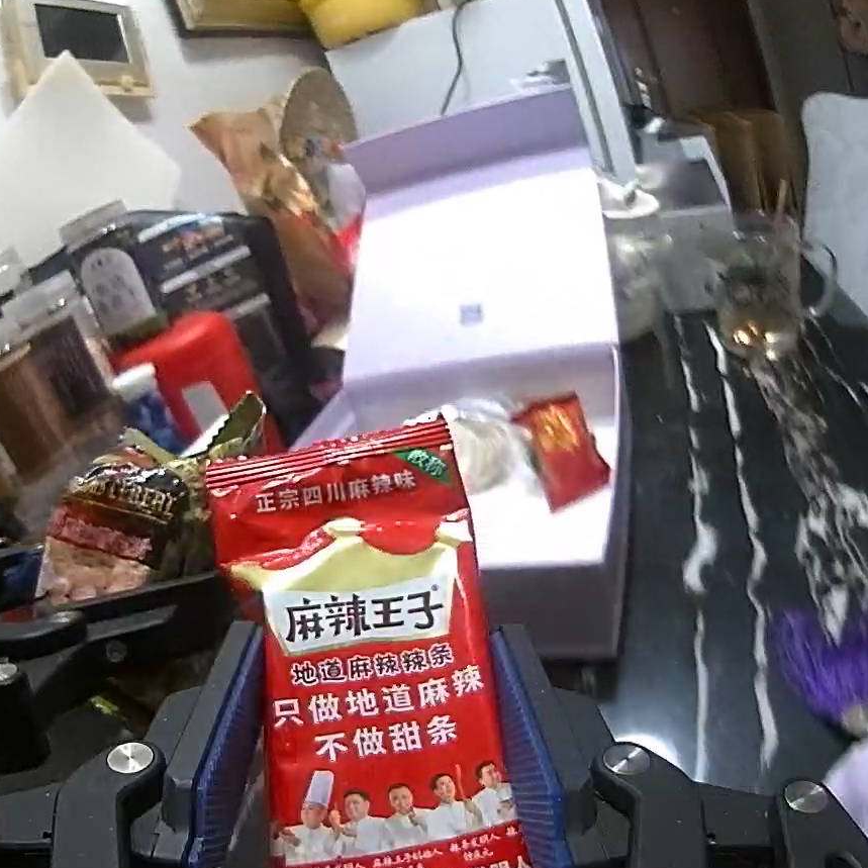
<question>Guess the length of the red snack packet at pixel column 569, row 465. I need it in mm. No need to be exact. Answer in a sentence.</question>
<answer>The length of the red snack packet at pixel column 569, row 465 is about 66 mm.</answer>
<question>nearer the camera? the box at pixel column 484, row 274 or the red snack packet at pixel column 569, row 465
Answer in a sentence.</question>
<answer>Weighing the box at pixel column 484, row 274 against the red snack packet at pixel column 569, row 465 for camera distance, the nearer is the red snack packet.</answer>
